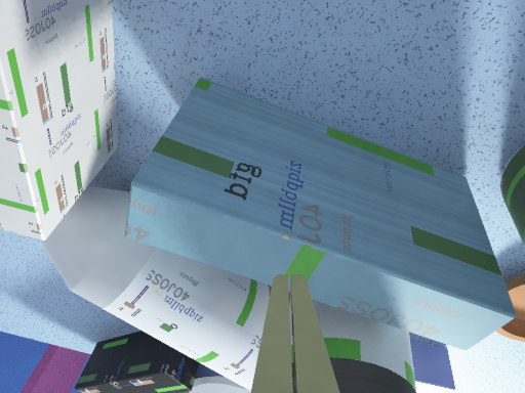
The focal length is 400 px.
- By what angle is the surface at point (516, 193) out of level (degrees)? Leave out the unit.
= 90
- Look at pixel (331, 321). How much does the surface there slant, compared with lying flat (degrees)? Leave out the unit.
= 90
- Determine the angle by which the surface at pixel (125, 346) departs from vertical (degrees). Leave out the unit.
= 0
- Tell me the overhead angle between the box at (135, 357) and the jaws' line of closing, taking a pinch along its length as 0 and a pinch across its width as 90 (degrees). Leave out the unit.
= 32
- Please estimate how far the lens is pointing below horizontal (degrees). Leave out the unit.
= 48
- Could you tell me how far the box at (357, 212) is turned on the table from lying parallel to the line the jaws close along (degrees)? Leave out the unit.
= 20
